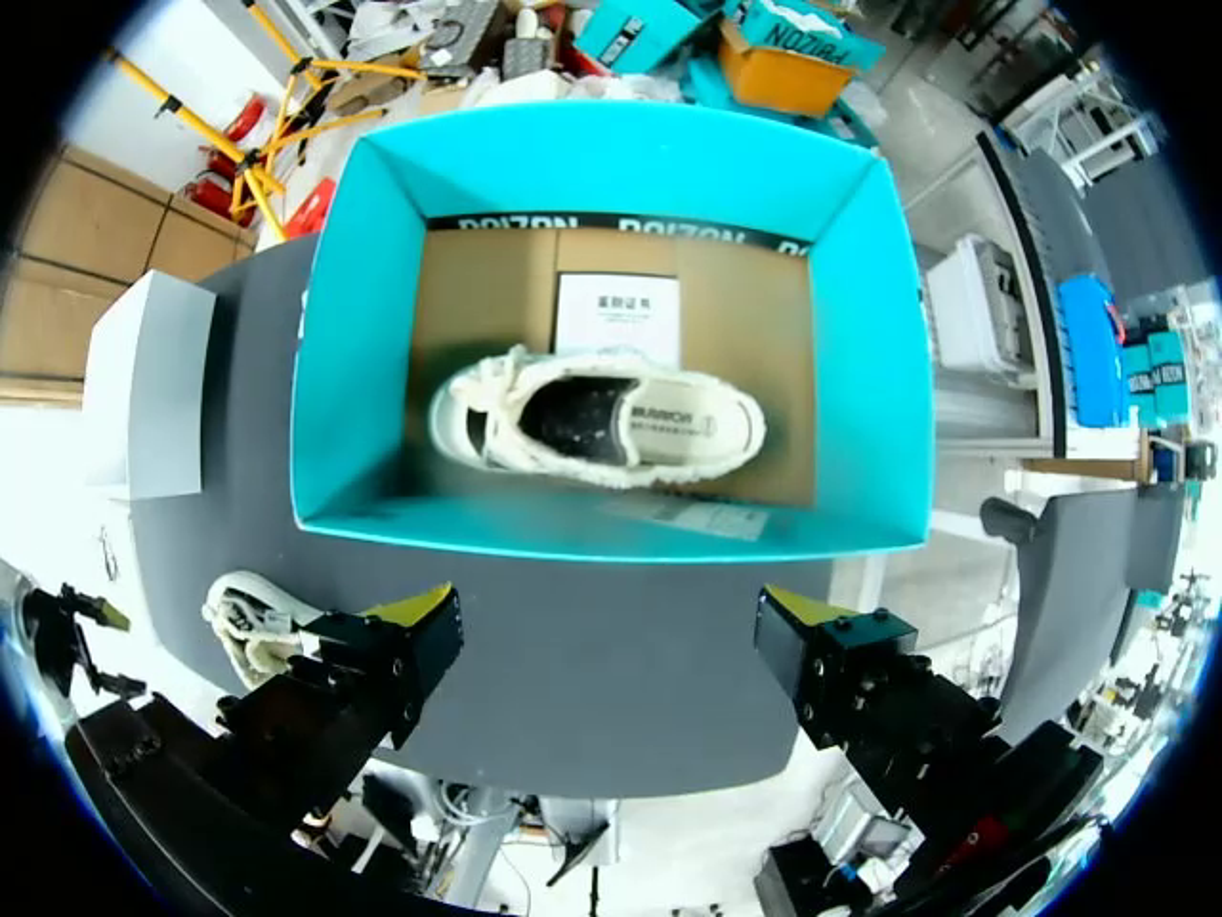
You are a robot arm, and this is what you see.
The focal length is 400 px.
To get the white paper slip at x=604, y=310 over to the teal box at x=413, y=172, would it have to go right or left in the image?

left

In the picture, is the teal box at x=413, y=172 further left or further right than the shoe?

left

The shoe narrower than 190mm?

yes

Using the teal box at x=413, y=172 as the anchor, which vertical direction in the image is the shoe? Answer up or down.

down

